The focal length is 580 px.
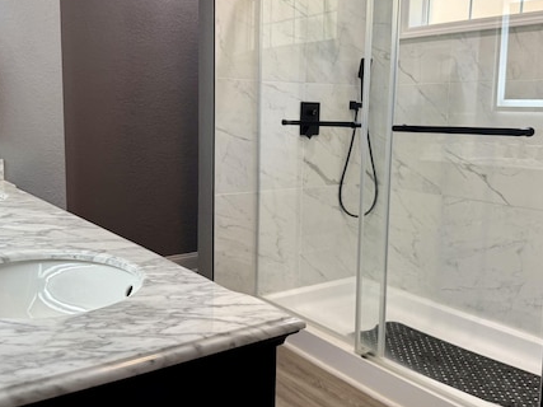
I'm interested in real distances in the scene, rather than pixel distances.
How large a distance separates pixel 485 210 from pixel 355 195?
2.11 ft

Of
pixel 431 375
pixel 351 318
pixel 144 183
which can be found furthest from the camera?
pixel 144 183

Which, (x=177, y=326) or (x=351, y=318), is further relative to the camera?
(x=351, y=318)

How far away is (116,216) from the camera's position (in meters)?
3.54

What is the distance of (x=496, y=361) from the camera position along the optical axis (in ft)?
8.48

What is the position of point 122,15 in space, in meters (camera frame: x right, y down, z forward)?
(-0.88, -1.11, 3.35)

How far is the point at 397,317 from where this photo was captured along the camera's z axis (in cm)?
291

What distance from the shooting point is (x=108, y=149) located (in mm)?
3440

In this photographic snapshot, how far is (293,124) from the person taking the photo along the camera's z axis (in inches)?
120

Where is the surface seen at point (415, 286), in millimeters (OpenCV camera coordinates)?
(759, 439, 3074)

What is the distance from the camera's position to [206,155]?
2.92 metres

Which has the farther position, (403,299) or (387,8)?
(403,299)

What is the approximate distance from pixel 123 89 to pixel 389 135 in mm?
1735

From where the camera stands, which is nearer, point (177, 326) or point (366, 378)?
point (177, 326)

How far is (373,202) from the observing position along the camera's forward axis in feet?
8.27

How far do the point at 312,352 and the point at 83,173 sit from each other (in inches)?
68.1

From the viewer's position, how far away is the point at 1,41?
205 cm

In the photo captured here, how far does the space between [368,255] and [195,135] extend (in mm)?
1648

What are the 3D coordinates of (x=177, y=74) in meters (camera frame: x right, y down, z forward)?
(-0.60, -0.82, 3.61)

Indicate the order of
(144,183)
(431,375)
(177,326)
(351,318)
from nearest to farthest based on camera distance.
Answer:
(177,326) → (431,375) → (351,318) → (144,183)

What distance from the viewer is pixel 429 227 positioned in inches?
120

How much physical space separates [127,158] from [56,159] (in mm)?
1283

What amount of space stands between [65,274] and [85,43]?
2460 mm
